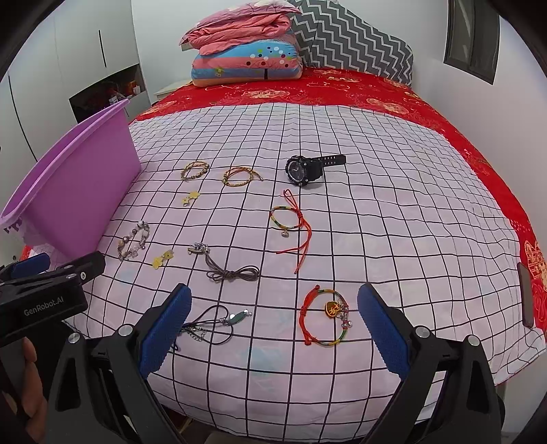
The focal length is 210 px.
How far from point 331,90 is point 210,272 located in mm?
1039

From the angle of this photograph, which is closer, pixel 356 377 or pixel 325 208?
pixel 356 377

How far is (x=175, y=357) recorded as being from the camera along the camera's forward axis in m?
0.201

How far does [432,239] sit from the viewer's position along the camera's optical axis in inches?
11.06

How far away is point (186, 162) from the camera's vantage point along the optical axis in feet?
1.428

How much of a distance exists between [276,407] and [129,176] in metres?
0.511

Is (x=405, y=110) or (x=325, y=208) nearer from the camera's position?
(x=325, y=208)

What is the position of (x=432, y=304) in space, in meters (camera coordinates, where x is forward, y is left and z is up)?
(0.214, -0.214, -0.098)

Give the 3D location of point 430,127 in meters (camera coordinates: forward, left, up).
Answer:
(0.628, -0.665, 0.453)

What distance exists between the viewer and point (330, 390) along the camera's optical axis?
17.8 cm

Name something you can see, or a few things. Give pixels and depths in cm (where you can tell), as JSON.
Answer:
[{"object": "bed", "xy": [410, 222], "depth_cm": 31.1}, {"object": "purple bin", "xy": [74, 191]}]

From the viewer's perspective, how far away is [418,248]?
276 millimetres

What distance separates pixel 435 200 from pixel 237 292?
1.366ft

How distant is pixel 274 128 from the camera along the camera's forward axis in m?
0.531

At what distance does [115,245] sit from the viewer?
0.970 feet

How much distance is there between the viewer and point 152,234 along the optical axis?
0.313 meters

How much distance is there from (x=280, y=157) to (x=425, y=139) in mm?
542

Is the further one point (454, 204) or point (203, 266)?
point (454, 204)
